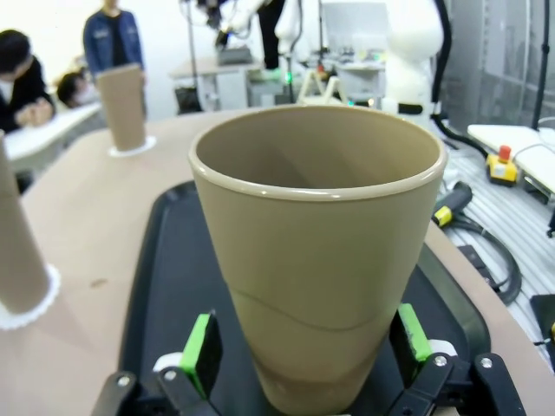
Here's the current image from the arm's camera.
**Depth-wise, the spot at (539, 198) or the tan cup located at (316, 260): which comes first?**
the tan cup located at (316, 260)

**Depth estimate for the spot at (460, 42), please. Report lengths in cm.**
283.4 centimetres

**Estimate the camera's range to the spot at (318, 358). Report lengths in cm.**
11.3 centimetres

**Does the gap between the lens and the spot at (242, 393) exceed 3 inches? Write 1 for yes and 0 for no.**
1

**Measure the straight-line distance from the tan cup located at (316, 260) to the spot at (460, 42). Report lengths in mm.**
3991 millimetres

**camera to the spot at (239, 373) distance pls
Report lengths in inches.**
7.4 inches

